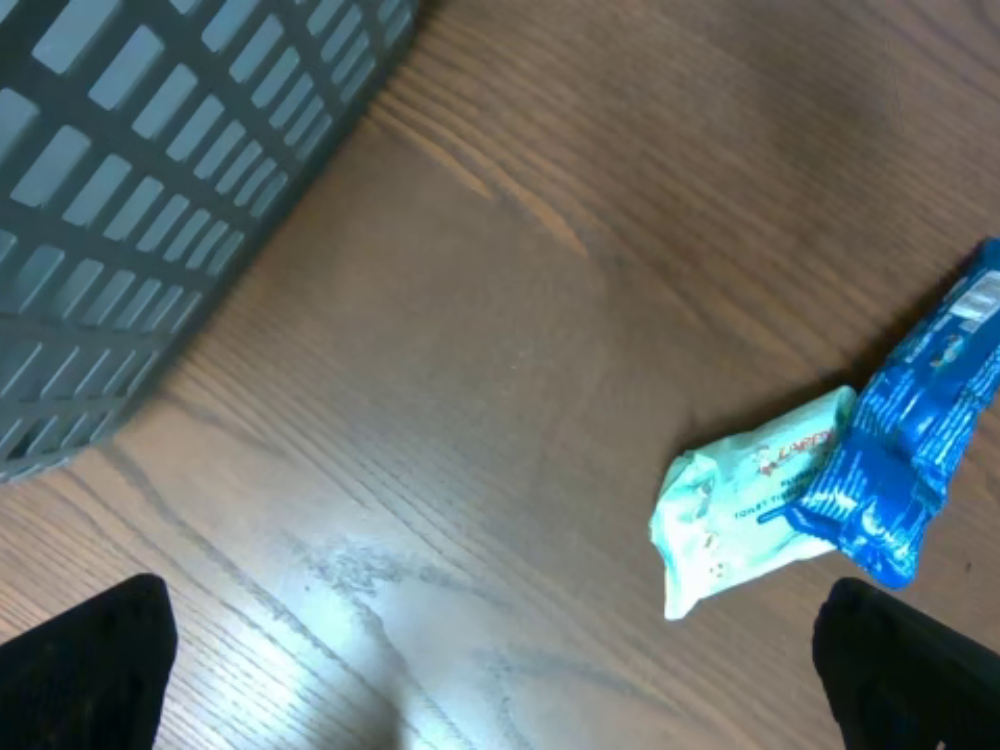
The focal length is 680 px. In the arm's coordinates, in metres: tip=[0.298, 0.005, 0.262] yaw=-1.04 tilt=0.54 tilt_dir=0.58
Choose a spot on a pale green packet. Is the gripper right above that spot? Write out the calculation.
Pale green packet: pixel (723, 540)
Where the gripper would land: (501, 482)
Offset right in the image ≈ 0.108 m
Offset up in the image ≈ -0.024 m
Image right, in the arm's axes = (cos(yaw), sin(yaw)) = (cos(-1.04), sin(-1.04)) = (0.506, -0.862)
Image up, in the arm's axes = (-sin(yaw), cos(yaw)) = (0.862, 0.506)
Move = offset right × image right + offset up × image up = 0.108 × (0.506, -0.862) + (-0.024) × (0.862, 0.506) = (0.034, -0.105) m
New position = tip + move = (0.298, 0.005) + (0.034, -0.105) = (0.332, -0.100) m
Length of the move = √(0.034² + (-0.105)²) = 0.110 m
Lined up (within 0.02 m)? 0.110 ≥ 0.02, so no
